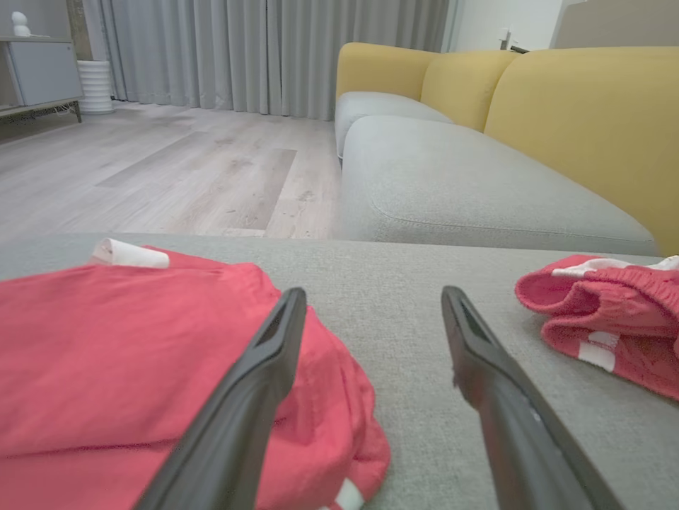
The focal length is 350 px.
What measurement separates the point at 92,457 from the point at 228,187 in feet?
4.942

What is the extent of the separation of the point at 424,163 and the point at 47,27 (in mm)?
3051

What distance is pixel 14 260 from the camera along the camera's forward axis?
0.956 ft

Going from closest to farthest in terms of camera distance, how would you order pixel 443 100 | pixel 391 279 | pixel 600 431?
1. pixel 600 431
2. pixel 391 279
3. pixel 443 100

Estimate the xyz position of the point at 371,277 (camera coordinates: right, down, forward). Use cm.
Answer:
(2.7, 1.9, 28.9)

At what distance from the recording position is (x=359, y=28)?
9.988ft

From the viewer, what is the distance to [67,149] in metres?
1.833

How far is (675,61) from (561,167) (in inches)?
13.09

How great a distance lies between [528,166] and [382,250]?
0.714 m

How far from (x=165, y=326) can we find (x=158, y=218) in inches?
47.28

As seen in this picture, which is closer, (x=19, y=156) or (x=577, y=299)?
(x=577, y=299)

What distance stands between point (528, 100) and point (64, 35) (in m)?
3.108

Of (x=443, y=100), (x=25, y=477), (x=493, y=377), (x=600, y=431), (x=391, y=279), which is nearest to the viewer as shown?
(x=493, y=377)

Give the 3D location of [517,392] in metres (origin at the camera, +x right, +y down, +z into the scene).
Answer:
(0.036, 0.028, 0.066)

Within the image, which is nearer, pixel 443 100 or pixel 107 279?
pixel 107 279

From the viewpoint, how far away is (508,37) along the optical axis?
1898mm

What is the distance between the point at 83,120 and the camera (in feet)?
7.972

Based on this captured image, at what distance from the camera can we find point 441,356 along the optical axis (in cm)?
20.6

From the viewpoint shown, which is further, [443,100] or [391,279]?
[443,100]

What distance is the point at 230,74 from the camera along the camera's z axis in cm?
319.5

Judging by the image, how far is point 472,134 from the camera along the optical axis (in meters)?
1.212

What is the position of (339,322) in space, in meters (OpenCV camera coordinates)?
(0.001, 0.046, 0.232)

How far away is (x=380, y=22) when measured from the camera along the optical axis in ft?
9.930
